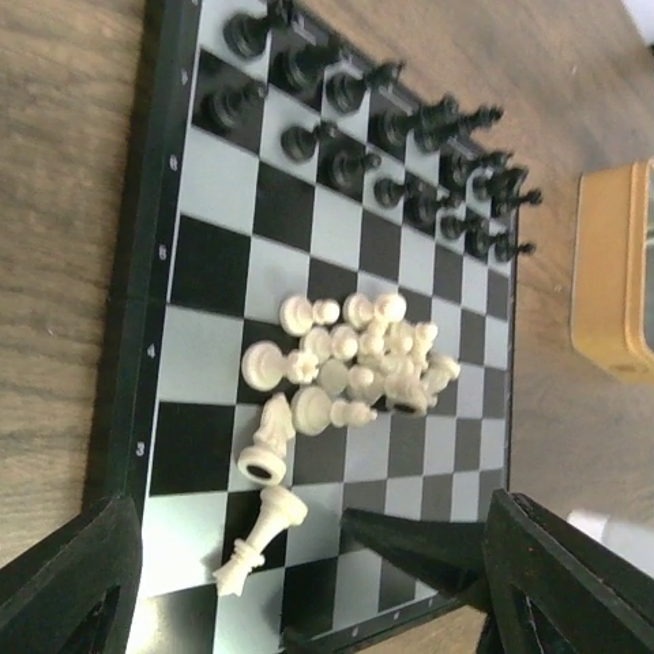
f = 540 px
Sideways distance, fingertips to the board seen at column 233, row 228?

left by 3.0 cm

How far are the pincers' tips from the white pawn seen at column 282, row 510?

10.4 cm

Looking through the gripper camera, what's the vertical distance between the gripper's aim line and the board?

up by 2.2 cm

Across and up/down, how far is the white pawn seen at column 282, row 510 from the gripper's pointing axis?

left by 1.1 cm, then down by 6.9 cm

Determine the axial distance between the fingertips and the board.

12.6 cm

